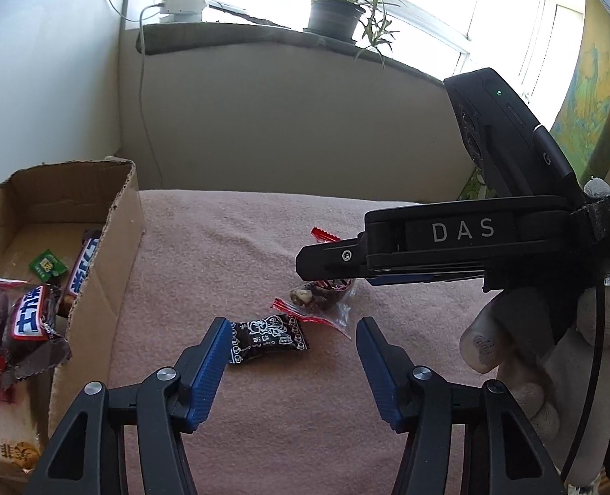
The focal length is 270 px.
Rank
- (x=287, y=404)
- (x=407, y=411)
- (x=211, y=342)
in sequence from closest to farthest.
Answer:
(x=407, y=411) → (x=211, y=342) → (x=287, y=404)

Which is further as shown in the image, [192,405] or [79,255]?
[79,255]

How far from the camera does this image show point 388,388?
7.3 centimetres

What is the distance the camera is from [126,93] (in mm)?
438

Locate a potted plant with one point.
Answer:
[337, 9]

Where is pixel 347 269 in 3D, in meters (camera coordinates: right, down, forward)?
(0.019, 0.010, 0.115)

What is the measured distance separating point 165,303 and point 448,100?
0.853 m

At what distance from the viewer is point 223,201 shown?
243mm

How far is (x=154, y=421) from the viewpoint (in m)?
0.050

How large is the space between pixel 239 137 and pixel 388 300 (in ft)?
1.793

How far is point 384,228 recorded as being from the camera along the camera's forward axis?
8.0 cm

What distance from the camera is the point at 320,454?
113 mm

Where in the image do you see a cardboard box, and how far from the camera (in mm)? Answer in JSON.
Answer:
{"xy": [123, 243], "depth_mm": 142}

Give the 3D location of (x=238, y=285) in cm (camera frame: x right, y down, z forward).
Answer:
(-4.7, 2.7, 18.2)

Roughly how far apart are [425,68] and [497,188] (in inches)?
64.98

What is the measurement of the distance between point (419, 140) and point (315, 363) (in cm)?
76.3

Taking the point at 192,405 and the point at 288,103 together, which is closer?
the point at 192,405

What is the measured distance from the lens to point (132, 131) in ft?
1.659

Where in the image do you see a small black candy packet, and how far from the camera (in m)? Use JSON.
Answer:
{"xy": [268, 339], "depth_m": 0.148}

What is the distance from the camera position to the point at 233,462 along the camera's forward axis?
0.099 m
